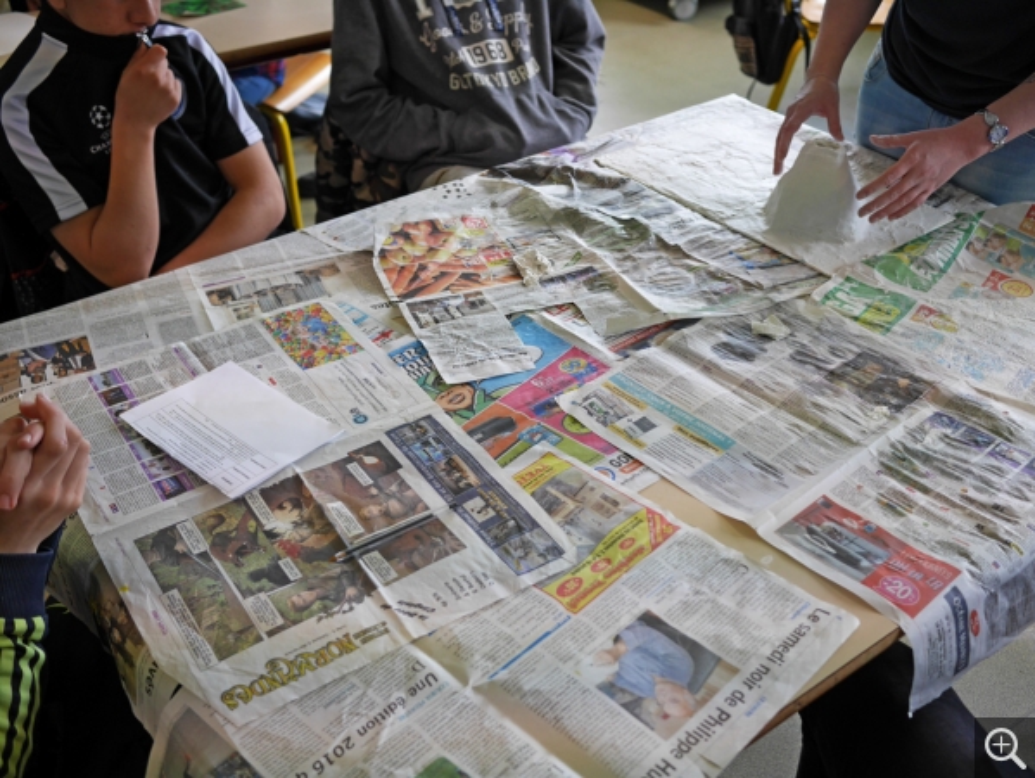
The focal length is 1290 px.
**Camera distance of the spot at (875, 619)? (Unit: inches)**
about 39.9 inches

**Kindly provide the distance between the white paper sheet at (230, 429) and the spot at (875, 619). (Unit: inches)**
about 22.5 inches

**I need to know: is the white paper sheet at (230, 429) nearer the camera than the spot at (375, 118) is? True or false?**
true

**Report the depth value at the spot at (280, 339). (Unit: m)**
about 1.253 meters

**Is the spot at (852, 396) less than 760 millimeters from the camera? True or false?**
false

